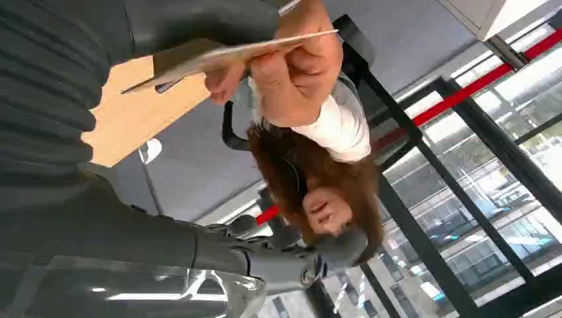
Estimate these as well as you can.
Query: I need to know which is nearer the camera, point (x=337, y=290) or point (x=121, y=149).
Result: Point (x=121, y=149).
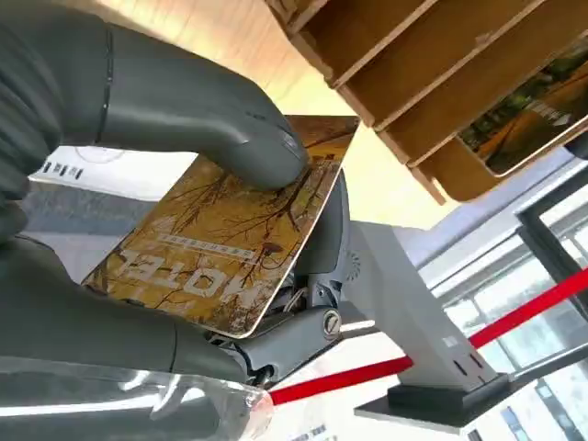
Query: I need to know which is nearer the camera, the card at (x=557, y=107) or point (x=372, y=356).
Result: The card at (x=557, y=107).
